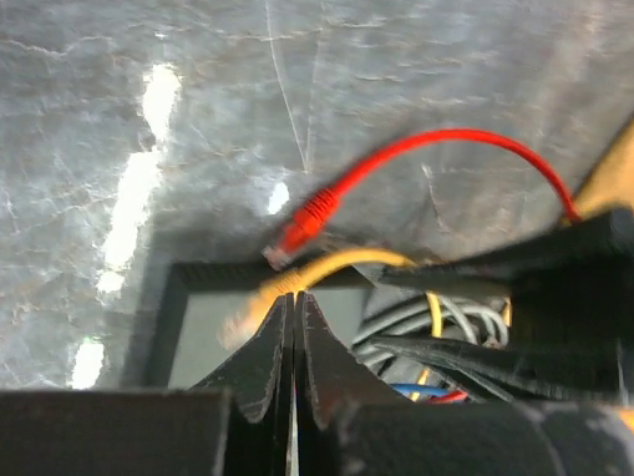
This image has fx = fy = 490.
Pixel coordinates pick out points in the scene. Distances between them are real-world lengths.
Measured point to point, the point at (263, 41) and the point at (201, 142) are 1.7 inches apart.
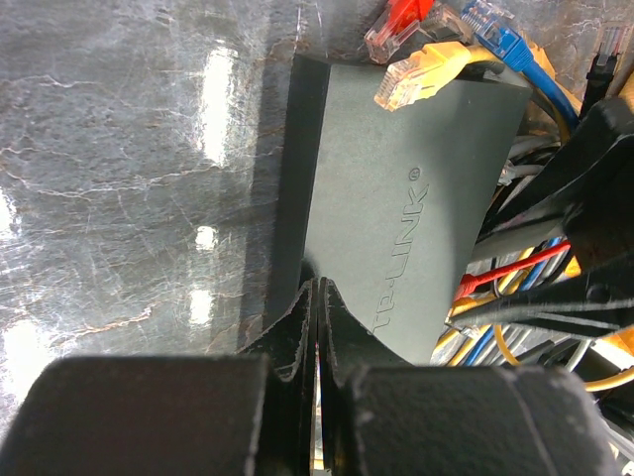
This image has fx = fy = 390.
Measured point to point, the point at (4, 179) and the point at (552, 145) are 9.5 inches apart.
